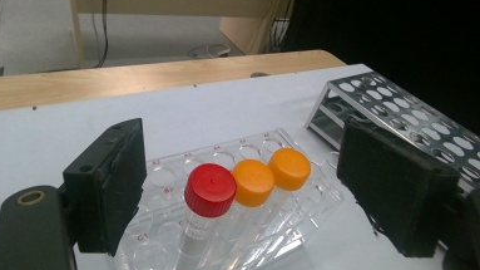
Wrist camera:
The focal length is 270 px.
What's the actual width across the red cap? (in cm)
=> 1.9 cm
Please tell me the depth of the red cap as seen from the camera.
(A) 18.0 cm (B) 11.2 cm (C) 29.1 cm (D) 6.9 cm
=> (B)
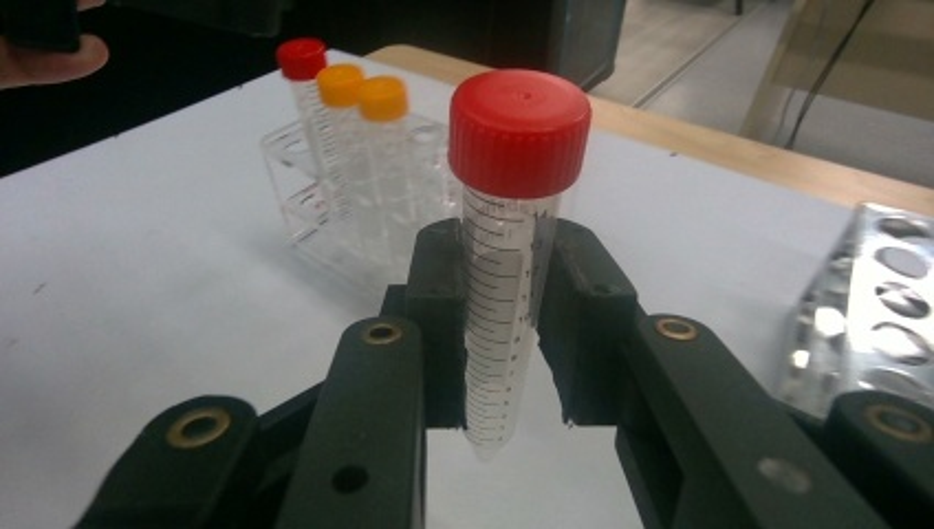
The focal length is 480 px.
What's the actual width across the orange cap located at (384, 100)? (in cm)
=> 1.8 cm
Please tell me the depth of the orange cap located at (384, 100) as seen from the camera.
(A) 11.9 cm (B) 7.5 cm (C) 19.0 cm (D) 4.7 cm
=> (C)
